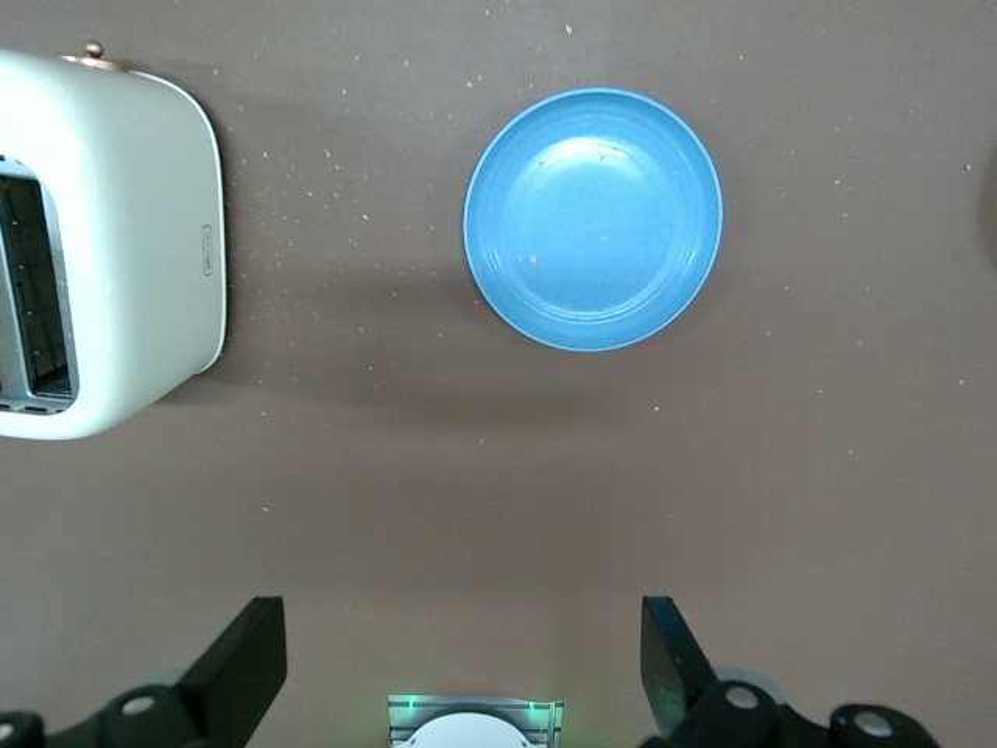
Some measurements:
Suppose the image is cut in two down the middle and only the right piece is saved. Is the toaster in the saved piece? no
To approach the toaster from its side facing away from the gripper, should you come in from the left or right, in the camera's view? left
